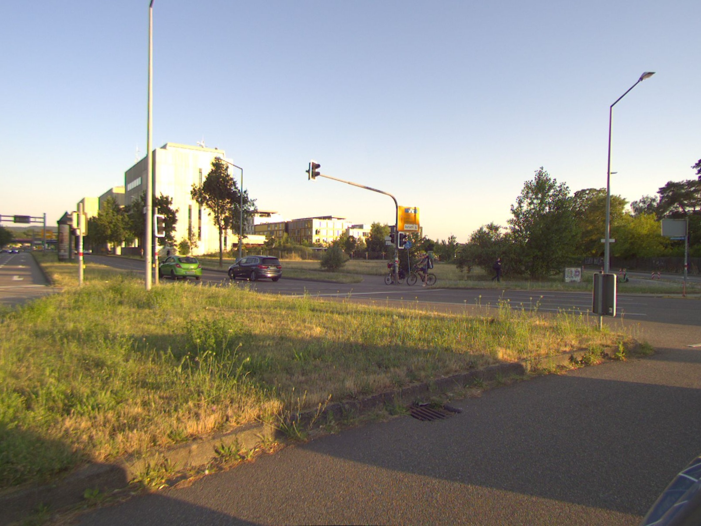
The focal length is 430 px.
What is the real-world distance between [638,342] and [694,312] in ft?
25.9

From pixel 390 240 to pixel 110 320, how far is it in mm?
20716

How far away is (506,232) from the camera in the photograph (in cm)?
3170

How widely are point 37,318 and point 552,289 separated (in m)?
21.0

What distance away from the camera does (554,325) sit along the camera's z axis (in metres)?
8.38

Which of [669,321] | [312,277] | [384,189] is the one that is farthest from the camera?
[312,277]

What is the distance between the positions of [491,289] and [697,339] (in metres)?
13.4

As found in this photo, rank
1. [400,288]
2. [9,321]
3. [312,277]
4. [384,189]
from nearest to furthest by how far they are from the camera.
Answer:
[9,321]
[400,288]
[384,189]
[312,277]

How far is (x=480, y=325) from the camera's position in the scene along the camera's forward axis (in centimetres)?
795

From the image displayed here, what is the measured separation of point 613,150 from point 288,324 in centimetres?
2238

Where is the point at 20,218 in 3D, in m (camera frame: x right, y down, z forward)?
(-54.66, -7.00, 71.02)

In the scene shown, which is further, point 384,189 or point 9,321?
point 384,189

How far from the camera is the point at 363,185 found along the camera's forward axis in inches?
962

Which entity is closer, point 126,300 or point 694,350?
point 694,350

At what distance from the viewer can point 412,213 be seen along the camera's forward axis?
26.7 meters

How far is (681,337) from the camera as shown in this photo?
8651 millimetres

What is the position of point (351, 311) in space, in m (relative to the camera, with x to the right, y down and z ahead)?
(0.02, 1.04, 9.73)

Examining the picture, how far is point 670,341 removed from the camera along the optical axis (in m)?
8.15

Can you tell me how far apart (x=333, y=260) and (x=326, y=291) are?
21.5 m

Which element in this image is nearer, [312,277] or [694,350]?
[694,350]

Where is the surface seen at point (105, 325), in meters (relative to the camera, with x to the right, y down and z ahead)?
(-4.18, 1.02, 7.37)

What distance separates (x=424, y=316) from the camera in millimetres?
9421

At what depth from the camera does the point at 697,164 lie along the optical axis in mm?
57662
